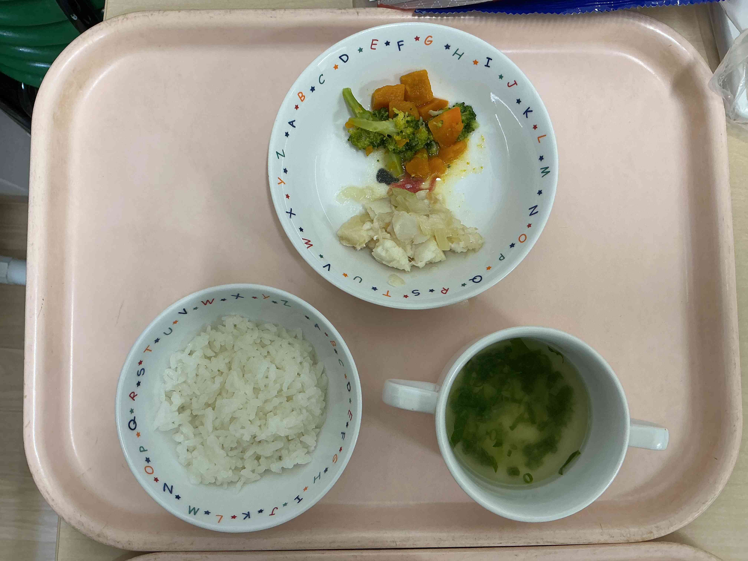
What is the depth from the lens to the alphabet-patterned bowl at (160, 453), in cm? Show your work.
Opposite edges: (239, 283), (239, 533)
Physical size across the line of sight ≈ 12.8 cm
Size in pixels = 533 - 283 = 250 px
Focal length ≈ 630 px
Depth = focal length * physical size / size in pixels = 630 * 12.8 / 250 = 32.3 cm
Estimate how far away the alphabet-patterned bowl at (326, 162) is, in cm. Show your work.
Opposite edges: (268, 165), (558, 165)
Physical size across the line of sight ≈ 15.5 cm
Size in pixels = 558 - 268 = 290 px
Depth = focal length * physical size / size in pixels = 630 * 15.5 / 290 = 33.7 cm
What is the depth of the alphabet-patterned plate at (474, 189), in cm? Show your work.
Opposite edges: (267, 165), (557, 165)
Physical size across the line of sight ≈ 15.6 cm
Size in pixels = 557 - 267 = 290 px
Depth = focal length * physical size / size in pixels = 630 * 15.6 / 290 = 33.9 cm
